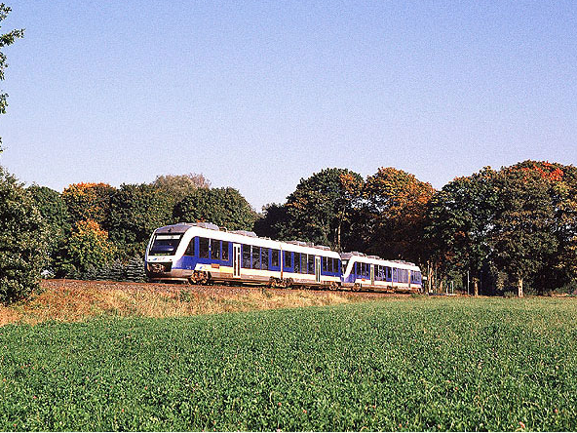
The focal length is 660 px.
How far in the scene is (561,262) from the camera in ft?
187

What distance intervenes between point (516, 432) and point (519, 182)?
180ft

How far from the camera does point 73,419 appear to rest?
789 centimetres

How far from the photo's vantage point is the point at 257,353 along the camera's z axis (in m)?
13.2

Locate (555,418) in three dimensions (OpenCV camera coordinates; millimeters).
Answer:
(3202, 2429, 7945)

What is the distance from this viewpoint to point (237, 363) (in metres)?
11.8

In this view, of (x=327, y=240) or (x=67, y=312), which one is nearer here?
(x=67, y=312)

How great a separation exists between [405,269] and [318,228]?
16255 mm

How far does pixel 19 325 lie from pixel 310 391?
12441 millimetres

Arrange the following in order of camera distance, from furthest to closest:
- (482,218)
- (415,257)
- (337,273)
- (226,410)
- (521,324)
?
(415,257) > (482,218) > (337,273) > (521,324) > (226,410)

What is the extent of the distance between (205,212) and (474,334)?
200 ft

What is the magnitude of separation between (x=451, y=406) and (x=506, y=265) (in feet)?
172

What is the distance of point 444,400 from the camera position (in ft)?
28.9

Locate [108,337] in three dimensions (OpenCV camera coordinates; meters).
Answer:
(-4.31, 2.91, 15.87)

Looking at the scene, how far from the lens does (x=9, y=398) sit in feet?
29.5

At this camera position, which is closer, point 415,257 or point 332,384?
point 332,384

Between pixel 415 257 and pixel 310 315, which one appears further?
pixel 415 257

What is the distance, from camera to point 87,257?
5873 cm

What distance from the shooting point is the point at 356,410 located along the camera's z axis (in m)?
8.30

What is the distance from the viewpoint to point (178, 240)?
106 feet

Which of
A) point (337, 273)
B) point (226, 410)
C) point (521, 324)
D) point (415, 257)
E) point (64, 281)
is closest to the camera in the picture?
point (226, 410)

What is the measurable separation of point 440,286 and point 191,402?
68.2 meters

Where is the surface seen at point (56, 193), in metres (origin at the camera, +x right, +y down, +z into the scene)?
(-25.56, -2.52, 72.89)
